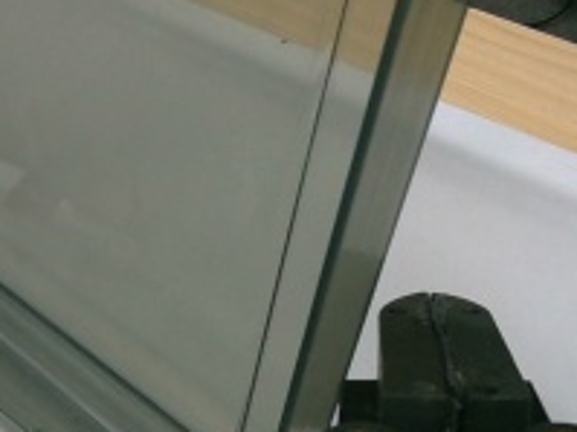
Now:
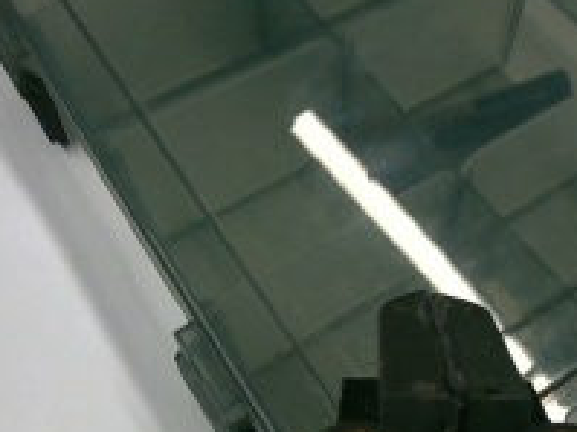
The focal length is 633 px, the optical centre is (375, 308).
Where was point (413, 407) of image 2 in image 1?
on the gripper
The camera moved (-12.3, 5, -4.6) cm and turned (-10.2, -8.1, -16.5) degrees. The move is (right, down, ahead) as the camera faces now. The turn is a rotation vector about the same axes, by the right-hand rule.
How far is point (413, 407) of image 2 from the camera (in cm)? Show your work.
Match in image 1: it moves with the camera, so can't triangulate
Estimated depth: about 7.7 cm
